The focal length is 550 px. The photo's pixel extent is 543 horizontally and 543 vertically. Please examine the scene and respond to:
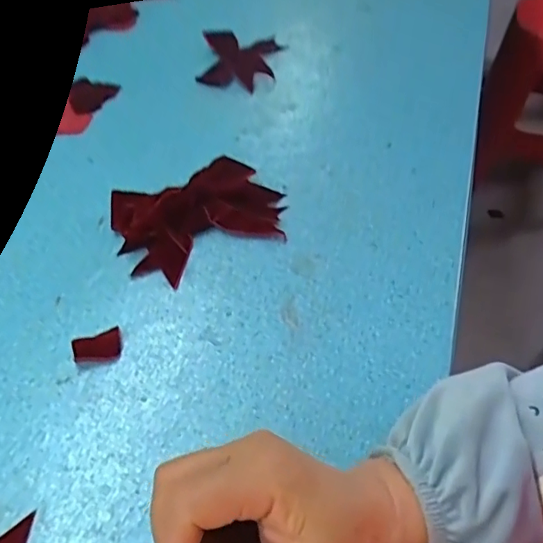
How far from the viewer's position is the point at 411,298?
16.85 inches

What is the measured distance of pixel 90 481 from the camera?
0.337 m

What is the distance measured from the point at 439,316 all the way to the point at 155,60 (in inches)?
17.41

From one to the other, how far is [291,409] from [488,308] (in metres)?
1.465

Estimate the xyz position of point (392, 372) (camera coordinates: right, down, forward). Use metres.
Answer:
(0.085, 0.071, 0.385)

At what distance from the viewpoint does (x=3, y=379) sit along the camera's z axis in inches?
15.12

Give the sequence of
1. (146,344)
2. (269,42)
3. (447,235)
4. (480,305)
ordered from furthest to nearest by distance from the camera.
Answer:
(480,305)
(269,42)
(447,235)
(146,344)

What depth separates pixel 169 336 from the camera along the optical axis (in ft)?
1.337

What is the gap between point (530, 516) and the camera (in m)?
0.272

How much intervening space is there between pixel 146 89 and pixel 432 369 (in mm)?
443

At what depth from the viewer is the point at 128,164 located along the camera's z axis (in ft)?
1.773

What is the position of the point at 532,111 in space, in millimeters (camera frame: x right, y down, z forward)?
(886, -544, 1864)

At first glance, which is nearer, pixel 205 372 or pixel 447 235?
pixel 205 372

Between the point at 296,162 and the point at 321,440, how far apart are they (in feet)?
0.969

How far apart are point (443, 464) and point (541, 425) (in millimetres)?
66

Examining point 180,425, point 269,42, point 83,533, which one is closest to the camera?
point 83,533

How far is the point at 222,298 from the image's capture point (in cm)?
43.2

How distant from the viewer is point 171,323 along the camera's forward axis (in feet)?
1.363

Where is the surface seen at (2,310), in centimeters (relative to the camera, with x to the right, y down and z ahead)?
(-20.9, 3.0, 42.6)

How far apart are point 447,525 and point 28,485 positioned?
24.4 centimetres

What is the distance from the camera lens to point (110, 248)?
465 mm

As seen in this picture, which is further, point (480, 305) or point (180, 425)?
point (480, 305)
